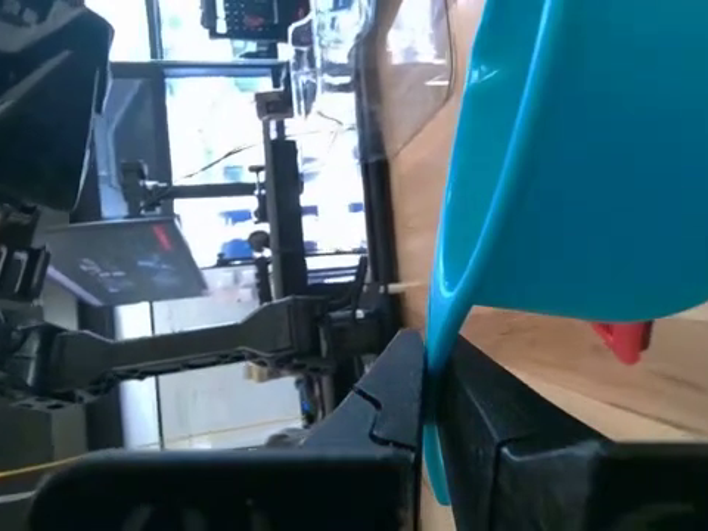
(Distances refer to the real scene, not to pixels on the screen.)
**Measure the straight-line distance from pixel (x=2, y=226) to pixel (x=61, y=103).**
0.068 meters

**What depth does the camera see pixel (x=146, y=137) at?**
3.339 meters

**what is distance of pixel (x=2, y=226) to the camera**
0.232 meters

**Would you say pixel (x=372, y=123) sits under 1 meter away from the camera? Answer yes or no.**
Yes

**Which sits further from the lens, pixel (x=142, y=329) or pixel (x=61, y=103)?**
Pixel (x=142, y=329)

